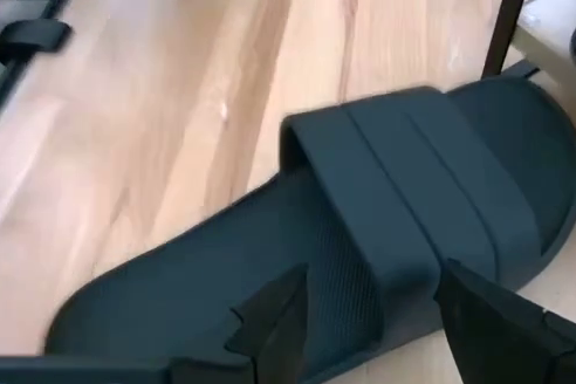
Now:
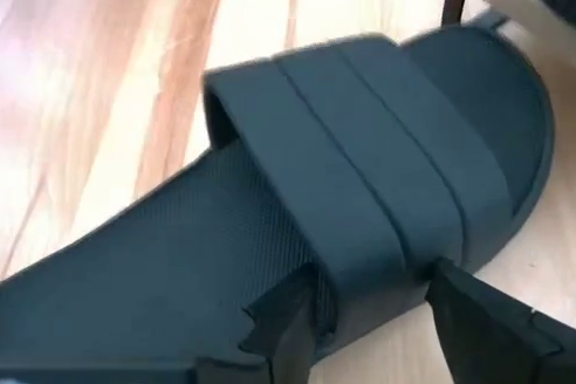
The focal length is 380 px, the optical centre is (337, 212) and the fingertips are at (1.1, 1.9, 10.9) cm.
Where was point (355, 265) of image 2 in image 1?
[399, 278]
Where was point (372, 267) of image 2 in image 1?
[414, 281]
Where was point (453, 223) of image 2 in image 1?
[486, 252]
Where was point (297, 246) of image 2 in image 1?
[353, 261]
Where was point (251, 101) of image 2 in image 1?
[325, 142]
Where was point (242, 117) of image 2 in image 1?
[315, 152]
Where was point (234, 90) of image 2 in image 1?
[310, 130]
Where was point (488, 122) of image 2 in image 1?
[525, 167]
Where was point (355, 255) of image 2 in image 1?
[399, 269]
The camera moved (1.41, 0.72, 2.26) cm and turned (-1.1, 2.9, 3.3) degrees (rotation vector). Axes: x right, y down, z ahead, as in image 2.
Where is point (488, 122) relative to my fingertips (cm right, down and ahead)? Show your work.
Match in image 1: (525, 167)
Lens distortion: small
Without the rotation = (525, 167) rotated by (1.1, -2.9, -3.3) degrees = (499, 151)
Parallax in y = 151 - 122 = 29 px
Pixels from centre = 151 - 212 = -61 px
Depth = (focal length × move down - pixels from centre × move ahead) / parallax = (380 × 0.72 - (-61) × 2.26) / 29 = (273.6 - (-137.86)) / 29 = 411.46 / 29 = 14.2 cm
Right of the camera = (x - centre x) × depth / focal length = (488 - 337) × 14.2 / 380 = 5.6 cm
Down from the camera = (y - centre y) × depth / focal length = (122 - 212) × 14.2 / 380 = -3.4 cm
Offset = (right, down, depth) - fingertips = (5.6, -3.4, 14.2) - (1.1, 1.9, 10.9) = (4.5, -5.3, 3.3) cm
Between the fingers? no
